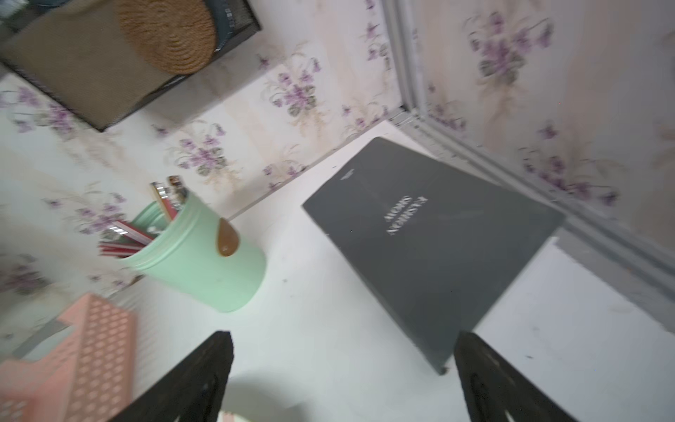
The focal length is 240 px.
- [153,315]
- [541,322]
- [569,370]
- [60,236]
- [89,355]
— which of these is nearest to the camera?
[569,370]

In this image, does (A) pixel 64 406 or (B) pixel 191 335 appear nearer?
(A) pixel 64 406

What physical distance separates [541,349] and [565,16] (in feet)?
1.00

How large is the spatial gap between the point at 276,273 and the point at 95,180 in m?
0.39

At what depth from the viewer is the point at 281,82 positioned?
458 mm

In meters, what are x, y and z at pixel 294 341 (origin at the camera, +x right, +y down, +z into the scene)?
(-0.056, 0.153, 0.293)

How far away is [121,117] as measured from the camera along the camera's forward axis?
1.073 feet

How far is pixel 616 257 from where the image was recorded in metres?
0.23

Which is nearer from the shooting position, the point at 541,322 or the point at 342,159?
the point at 541,322

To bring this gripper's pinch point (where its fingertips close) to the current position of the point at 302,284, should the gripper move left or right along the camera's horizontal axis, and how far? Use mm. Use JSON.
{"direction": "left", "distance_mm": 53}

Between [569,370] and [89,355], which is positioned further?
[89,355]

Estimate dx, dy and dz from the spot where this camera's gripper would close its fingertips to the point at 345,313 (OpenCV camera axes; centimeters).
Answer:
(0.7, 6.7, 19.4)

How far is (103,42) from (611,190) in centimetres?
62.1

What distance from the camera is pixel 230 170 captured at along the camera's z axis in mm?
511

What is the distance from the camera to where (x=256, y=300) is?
0.35 m

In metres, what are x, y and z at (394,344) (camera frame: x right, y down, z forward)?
(0.057, 0.132, 0.249)

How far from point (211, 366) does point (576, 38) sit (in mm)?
393

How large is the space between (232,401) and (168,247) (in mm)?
185

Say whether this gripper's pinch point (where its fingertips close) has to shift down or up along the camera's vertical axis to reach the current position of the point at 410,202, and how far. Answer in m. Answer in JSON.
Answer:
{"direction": "up", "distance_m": 0.059}

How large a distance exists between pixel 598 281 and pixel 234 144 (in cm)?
56.0

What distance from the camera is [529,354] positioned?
0.20 meters

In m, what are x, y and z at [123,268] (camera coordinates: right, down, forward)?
(-0.494, 0.124, 0.539)

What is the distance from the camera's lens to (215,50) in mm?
324

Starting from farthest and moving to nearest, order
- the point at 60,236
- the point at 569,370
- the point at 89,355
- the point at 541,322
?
1. the point at 60,236
2. the point at 89,355
3. the point at 541,322
4. the point at 569,370

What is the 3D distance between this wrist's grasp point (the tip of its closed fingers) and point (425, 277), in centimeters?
17.2

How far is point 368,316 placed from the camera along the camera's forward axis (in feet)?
0.90

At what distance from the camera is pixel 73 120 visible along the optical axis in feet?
1.27
